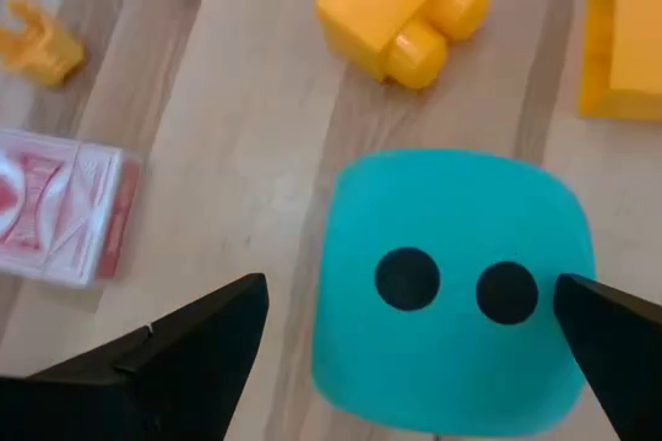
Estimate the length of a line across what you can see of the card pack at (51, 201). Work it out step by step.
Actual size ~ 6.9 cm
Opposite edges: (38, 279), (63, 139)
Size in the image = sqrt((63 - 38)**2 + (279 - 139)**2) = 142 px
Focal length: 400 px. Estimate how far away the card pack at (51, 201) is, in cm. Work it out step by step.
Depth = focal length * actual size / size in the image = 400 * 6.9 / 142 = 19.4 cm
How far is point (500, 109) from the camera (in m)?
0.19
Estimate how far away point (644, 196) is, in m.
0.18
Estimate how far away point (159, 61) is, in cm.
21.2
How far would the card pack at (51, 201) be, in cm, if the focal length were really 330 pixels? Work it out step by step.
Depth = focal length * actual size / size in the image = 330 * 6.9 / 142 = 16.0 cm
